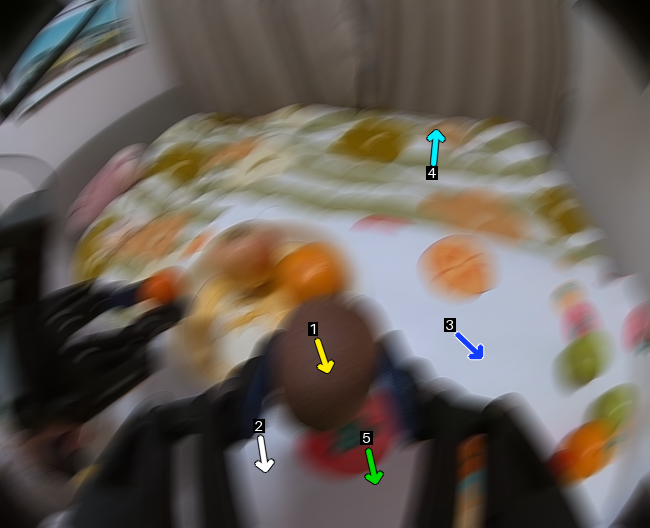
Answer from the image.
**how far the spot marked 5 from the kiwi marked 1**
Best guess: 14 cm.

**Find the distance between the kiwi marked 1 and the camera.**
I'd say 9 cm.

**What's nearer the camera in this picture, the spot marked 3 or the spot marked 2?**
The closer one is the spot marked 2.

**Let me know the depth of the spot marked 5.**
Somewhere near 15 cm.

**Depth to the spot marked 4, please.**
Around 79 cm.

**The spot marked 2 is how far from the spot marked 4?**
About 108 cm.

